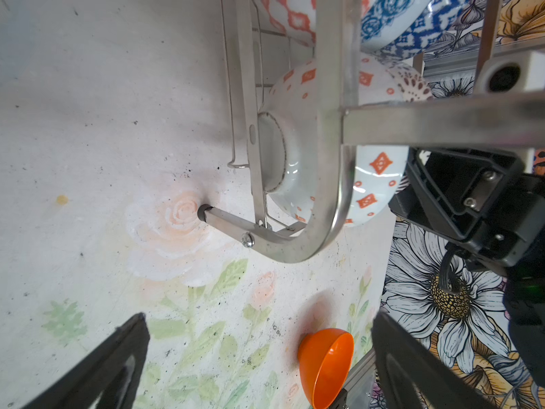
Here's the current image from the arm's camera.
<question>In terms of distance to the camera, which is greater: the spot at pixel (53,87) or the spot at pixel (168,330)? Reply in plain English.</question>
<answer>Comparing how far the spot at pixel (53,87) and the spot at pixel (168,330) are from the camera, the farther is the spot at pixel (168,330).</answer>
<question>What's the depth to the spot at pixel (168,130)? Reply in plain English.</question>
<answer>The spot at pixel (168,130) lies at roughly 18.5 cm from the camera.</answer>
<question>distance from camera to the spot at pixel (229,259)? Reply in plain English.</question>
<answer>Measured from the camera, the spot at pixel (229,259) is 25.5 cm away.</answer>
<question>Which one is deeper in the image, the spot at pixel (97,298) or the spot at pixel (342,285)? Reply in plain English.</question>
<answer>Comparing how far the spot at pixel (342,285) and the spot at pixel (97,298) are from the camera, the farther is the spot at pixel (342,285).</answer>
